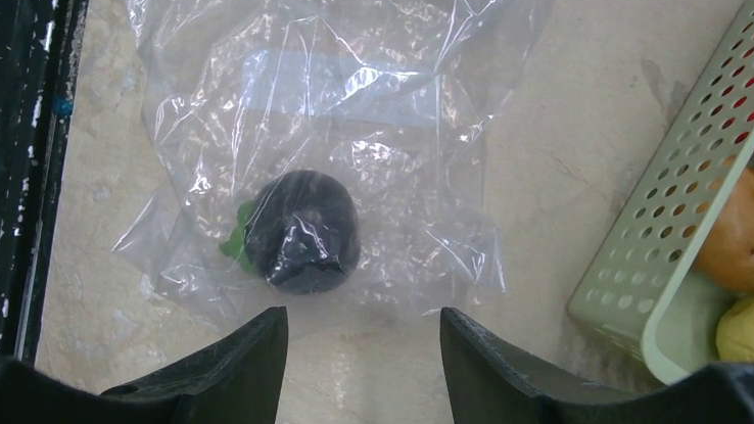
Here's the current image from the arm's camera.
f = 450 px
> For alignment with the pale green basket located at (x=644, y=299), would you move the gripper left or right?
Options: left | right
right
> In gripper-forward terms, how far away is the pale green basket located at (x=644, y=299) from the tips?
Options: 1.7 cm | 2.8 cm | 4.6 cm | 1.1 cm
4.6 cm
